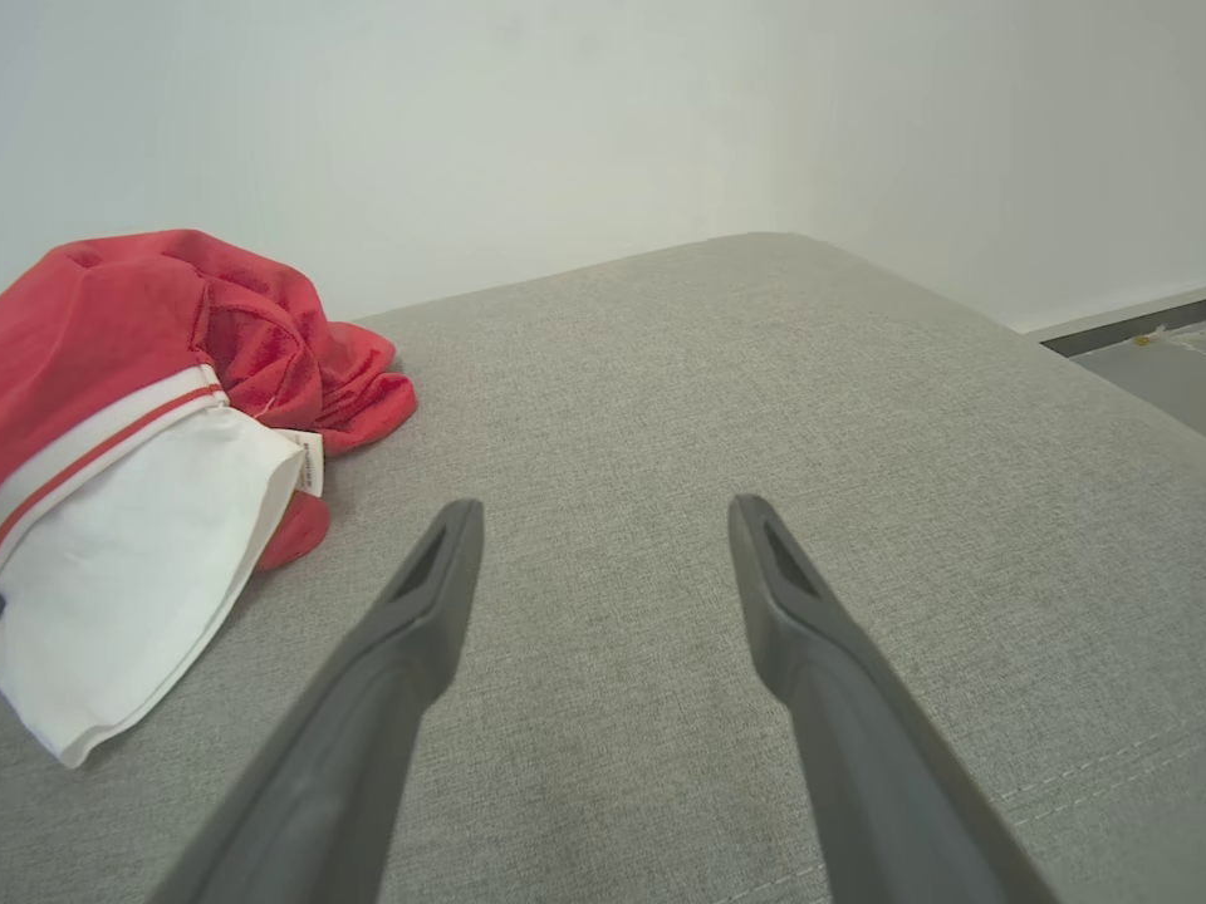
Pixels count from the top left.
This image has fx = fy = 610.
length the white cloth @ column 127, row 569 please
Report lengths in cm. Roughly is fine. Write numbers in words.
fourteen centimetres
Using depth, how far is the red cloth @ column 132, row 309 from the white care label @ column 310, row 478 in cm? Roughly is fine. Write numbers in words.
nine centimetres
